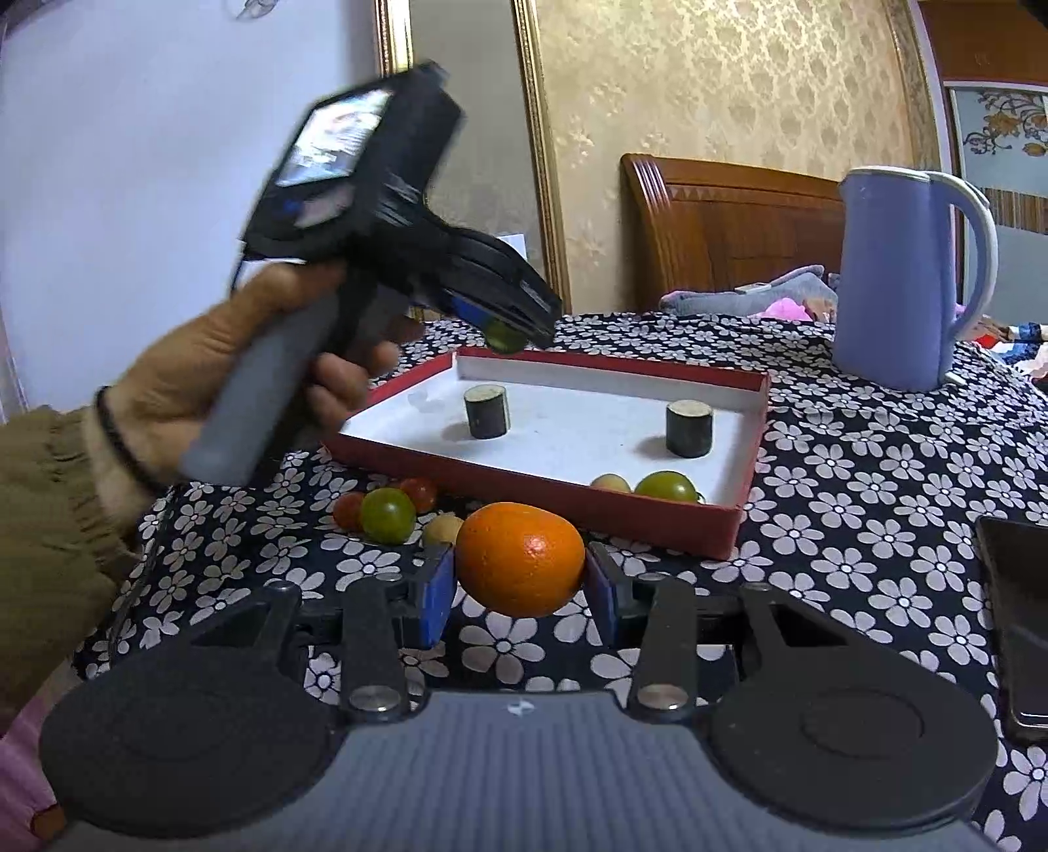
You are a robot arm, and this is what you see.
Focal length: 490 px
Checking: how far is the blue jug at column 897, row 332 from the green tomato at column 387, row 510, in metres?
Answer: 0.492 metres
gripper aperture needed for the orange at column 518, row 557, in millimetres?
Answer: 35 millimetres
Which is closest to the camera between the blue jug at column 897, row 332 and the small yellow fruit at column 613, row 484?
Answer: the small yellow fruit
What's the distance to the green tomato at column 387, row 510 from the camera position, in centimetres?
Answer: 27.2 centimetres
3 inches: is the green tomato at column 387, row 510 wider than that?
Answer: no
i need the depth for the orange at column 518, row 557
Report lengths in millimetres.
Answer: 121 millimetres
